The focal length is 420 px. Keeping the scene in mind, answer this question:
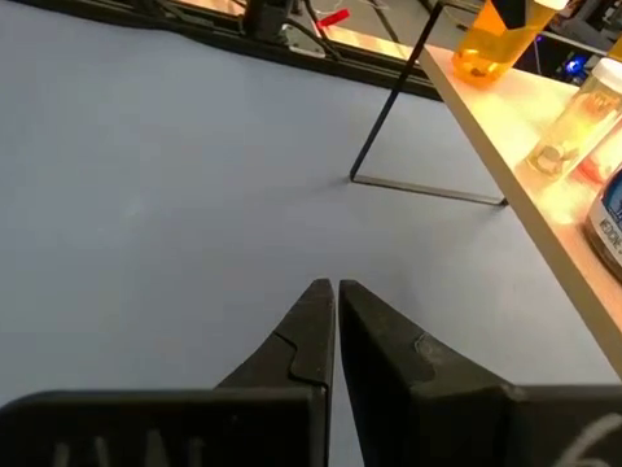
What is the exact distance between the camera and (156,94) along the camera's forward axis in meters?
0.427

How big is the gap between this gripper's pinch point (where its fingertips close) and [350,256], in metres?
0.252

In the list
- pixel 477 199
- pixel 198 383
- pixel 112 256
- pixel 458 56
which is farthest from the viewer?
pixel 477 199

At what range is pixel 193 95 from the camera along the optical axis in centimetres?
44.7

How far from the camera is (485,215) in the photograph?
46.7cm

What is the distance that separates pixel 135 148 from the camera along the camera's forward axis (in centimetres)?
36.5

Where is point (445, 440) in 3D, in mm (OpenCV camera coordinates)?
(16, 24, 50)

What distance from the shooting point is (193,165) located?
0.374 m

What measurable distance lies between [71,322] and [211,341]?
0.275 feet

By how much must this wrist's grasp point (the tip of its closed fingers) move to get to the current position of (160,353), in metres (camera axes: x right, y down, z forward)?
(-0.100, 0.054, 0.144)

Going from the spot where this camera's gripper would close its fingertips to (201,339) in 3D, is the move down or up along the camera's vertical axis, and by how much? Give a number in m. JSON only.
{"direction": "down", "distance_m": 0.049}

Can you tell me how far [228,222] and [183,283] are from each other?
2.75 inches

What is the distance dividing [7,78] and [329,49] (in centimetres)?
37.6

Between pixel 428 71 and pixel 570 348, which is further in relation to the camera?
pixel 570 348

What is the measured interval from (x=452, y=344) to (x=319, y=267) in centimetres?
11.9

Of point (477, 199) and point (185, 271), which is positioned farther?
point (477, 199)

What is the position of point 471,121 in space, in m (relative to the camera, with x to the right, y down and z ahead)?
(0.102, -0.072, 0.272)

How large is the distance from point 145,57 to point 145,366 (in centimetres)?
36.2

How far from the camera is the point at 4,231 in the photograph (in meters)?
0.273

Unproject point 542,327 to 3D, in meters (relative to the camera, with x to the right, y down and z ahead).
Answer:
(0.204, 0.083, 0.375)

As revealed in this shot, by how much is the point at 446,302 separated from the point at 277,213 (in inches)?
6.37

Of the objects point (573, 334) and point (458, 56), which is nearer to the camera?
point (458, 56)

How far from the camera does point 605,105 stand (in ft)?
0.698

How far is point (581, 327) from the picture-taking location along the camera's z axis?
15.43 inches

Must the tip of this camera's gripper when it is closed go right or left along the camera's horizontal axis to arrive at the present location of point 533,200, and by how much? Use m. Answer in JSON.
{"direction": "right", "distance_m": 0.106}

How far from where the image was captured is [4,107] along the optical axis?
1.144 feet

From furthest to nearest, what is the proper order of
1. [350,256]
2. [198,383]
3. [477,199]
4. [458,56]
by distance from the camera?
[477,199] → [350,256] → [458,56] → [198,383]
